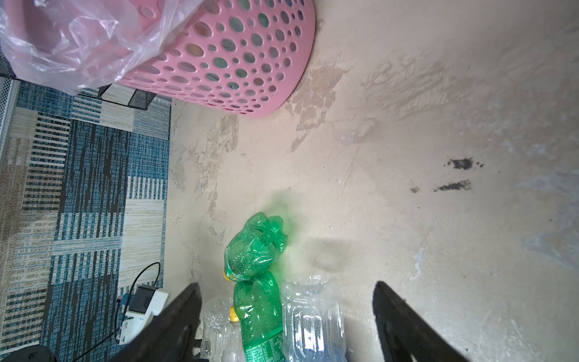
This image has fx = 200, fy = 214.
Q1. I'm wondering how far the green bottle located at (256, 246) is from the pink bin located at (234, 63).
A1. 19.4cm.

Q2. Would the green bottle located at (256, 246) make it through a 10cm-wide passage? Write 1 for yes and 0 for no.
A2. 1

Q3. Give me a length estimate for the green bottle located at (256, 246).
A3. 11.7cm.

